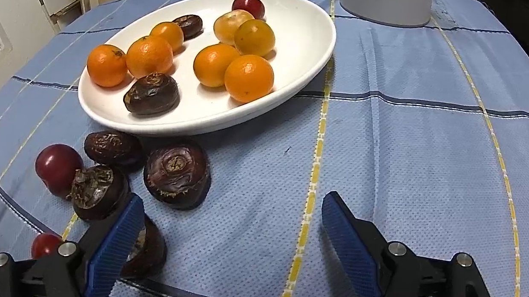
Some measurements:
> To look directly at the dark chestnut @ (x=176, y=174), should a person sharing the camera's viewpoint turn left or right?
left
> Would you be wrong to say the dark chestnut is in neither the centre nor the left of the picture?
yes
